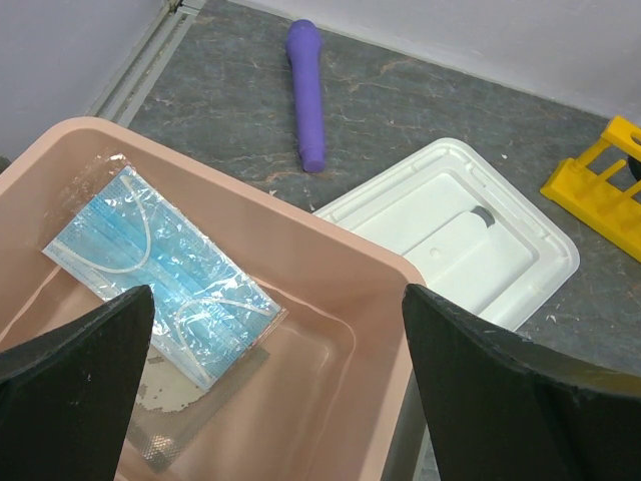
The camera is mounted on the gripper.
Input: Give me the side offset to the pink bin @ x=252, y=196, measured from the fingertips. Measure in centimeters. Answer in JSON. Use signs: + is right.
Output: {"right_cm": -1.8}
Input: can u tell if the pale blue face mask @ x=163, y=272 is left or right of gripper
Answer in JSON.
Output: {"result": "left"}
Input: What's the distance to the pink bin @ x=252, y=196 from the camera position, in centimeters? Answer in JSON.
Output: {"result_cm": 30.0}
